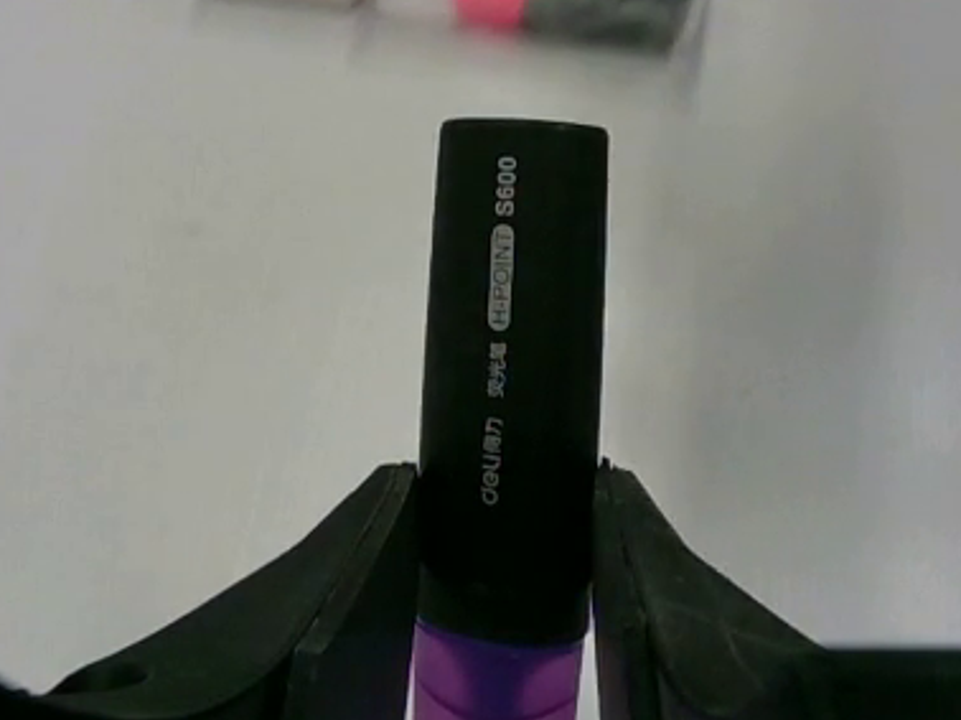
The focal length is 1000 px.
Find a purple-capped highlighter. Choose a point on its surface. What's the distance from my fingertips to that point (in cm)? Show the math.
Where the fingertips would meet: pixel (498, 494), depth ≈ 14.9 cm
Purple-capped highlighter: pixel (519, 214), depth ≈ 13.3 cm
Ahead = object depth - fingertip depth = 13.3 - 14.9 = -1.6 cm
Right of the fingertips ≈ 0.4 cm
Down from the fingertips ≈ -3.9 cm
Straight-line distance = sqrt(ahead^2 + right^2 + down^2) = sqrt((-1.6)^2 + 0.4^2 + (-3.9)^2) = 4.2 cm
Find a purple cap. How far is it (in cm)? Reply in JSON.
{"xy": [497, 706], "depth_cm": 14.2}
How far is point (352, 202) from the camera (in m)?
0.437
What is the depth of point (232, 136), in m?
0.449
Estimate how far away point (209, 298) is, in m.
0.418
